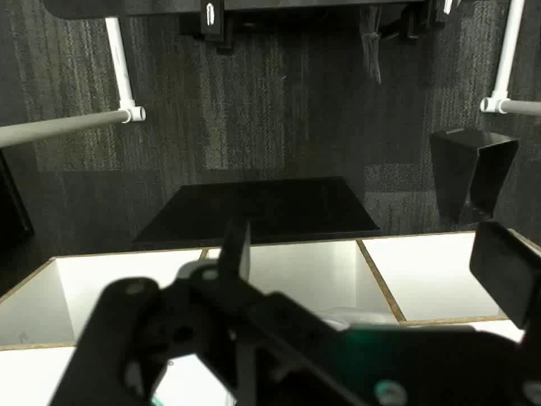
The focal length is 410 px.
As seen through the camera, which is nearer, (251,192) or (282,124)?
(251,192)

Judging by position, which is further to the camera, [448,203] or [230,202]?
[448,203]

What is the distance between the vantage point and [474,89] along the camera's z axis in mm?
1193

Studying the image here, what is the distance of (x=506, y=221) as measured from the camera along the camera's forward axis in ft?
4.312

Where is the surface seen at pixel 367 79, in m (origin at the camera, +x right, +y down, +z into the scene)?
(0.280, -0.356, 1.187)

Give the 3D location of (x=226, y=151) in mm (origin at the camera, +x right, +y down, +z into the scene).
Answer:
(-132, -155, 1250)

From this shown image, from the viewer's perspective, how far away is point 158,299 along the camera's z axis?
0.349 feet

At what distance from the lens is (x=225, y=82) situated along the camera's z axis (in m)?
1.195

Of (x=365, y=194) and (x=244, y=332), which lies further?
(x=365, y=194)

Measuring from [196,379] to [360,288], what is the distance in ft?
1.141

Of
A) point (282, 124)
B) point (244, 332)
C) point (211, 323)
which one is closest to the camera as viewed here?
point (244, 332)

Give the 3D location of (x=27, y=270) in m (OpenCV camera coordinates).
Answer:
(-0.789, 0.220, 1.376)

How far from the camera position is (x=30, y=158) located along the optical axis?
1264 millimetres

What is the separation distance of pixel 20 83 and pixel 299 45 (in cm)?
80.5

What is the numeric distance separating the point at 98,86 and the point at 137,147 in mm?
198

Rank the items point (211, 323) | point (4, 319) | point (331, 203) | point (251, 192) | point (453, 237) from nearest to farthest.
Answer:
point (211, 323)
point (4, 319)
point (453, 237)
point (331, 203)
point (251, 192)

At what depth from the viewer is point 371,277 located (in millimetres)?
674

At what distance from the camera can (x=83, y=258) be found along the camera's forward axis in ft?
2.686

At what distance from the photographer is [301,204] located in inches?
39.96

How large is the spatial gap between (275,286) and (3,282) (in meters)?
1.051

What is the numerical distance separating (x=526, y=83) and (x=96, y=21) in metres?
1.241

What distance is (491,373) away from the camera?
0.080 m

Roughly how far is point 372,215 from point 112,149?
0.821 meters
